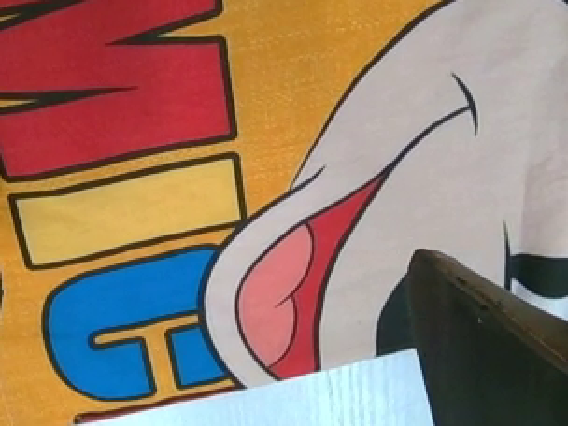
Operator: Along the optical axis, what's the offset from the surface at x=38, y=251 to the surface at x=518, y=195?
Robot: About 4.8 centimetres.
Operator: Camera-wise, the surface at x=286, y=96 or the surface at x=247, y=387, which is closer?
Robot: The surface at x=286, y=96, it seems.
Operator: Distance between the surface at x=247, y=387 and the surface at x=38, y=251 please
Robot: Approximately 10.0 centimetres.
Operator: Checking: how far is the surface at x=286, y=96 from the surface at x=458, y=36?
Robot: I get 5.8 centimetres.
